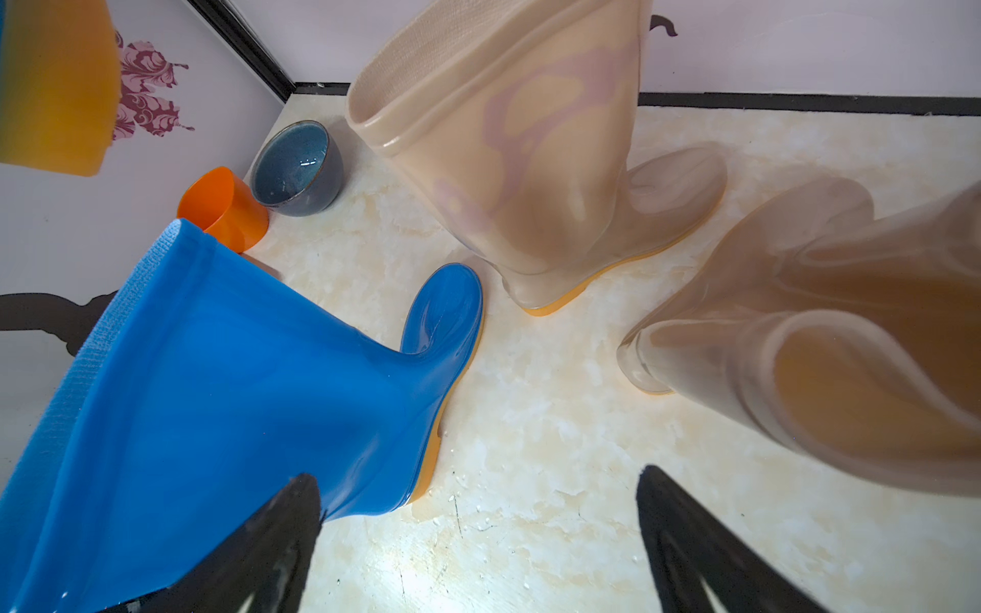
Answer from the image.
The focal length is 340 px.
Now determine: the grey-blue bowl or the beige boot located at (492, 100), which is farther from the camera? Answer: the grey-blue bowl
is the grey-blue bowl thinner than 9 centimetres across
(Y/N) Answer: N
